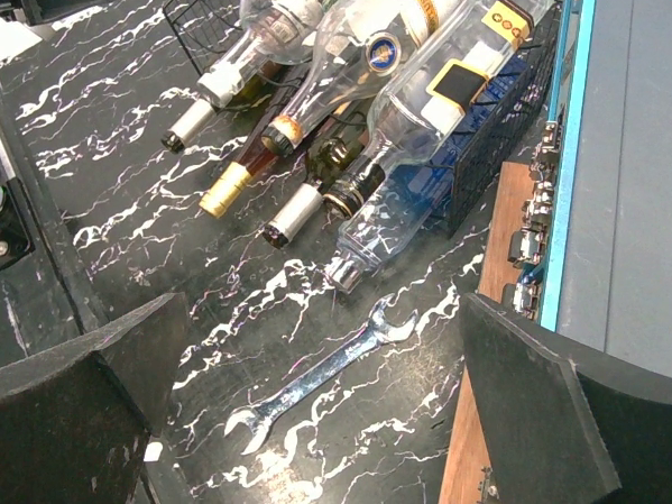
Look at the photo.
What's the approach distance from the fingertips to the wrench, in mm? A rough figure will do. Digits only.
162
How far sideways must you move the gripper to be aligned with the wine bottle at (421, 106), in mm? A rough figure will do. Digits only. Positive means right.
79
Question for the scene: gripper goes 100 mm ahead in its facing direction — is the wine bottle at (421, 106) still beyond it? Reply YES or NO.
YES
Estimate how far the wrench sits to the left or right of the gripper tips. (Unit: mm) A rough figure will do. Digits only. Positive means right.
55
